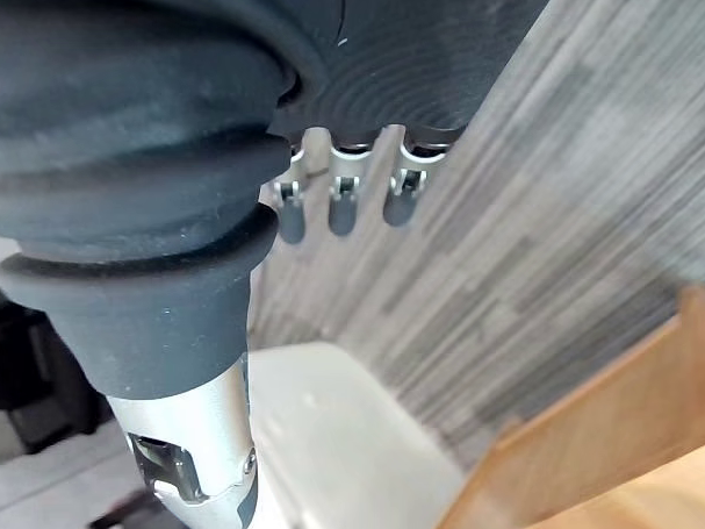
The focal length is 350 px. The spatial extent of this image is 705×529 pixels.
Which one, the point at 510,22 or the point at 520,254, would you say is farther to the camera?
the point at 520,254

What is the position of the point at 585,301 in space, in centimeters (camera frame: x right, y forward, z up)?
(36.1, 56.0, -5.8)

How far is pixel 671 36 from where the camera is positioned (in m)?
0.441

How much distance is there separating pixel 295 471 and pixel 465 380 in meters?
0.373

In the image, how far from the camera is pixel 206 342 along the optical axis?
6.8 centimetres

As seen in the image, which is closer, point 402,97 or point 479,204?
point 402,97

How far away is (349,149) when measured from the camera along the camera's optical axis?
0.143 m

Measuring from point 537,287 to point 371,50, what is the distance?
0.615 meters

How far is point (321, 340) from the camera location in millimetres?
953

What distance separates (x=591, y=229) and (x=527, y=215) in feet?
0.293

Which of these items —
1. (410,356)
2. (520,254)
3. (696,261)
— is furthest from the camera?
(410,356)

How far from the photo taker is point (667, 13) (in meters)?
0.438

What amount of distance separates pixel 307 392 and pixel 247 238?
75.0 centimetres

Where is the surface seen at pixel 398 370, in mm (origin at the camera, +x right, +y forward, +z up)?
(107, 821, -249)

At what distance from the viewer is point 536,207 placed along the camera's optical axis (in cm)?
57.5

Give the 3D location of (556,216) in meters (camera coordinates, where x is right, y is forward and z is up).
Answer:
(0.315, 0.560, 0.073)

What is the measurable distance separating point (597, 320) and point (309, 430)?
537 millimetres

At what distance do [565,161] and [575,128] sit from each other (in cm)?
4.5

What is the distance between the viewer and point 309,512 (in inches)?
22.04

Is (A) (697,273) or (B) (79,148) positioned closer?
(B) (79,148)

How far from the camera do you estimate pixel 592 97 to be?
0.502 meters

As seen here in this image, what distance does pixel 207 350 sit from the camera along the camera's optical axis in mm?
69

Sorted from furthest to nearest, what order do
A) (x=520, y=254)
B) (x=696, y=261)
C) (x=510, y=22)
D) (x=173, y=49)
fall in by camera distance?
(x=520, y=254) → (x=696, y=261) → (x=510, y=22) → (x=173, y=49)
